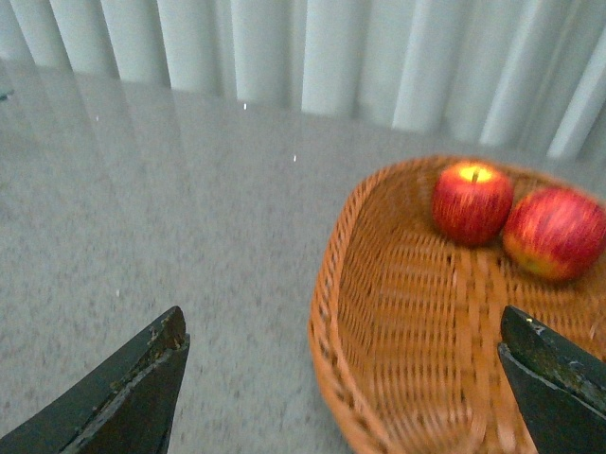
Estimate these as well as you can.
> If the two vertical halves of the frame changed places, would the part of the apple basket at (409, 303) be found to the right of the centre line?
no
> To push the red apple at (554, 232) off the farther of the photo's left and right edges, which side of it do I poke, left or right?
right
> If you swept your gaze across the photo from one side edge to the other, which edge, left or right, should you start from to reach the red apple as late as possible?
left
